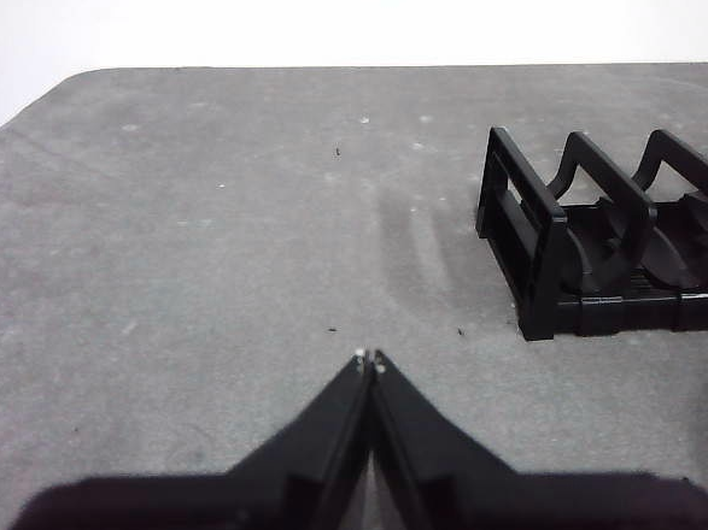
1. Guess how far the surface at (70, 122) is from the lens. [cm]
57.1 centimetres
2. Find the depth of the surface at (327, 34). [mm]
718 millimetres
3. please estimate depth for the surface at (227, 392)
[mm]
274 millimetres
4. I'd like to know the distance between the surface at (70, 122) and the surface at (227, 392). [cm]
42.9 centimetres
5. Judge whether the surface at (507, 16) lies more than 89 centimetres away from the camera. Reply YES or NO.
NO
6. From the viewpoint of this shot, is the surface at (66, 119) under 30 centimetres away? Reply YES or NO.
NO
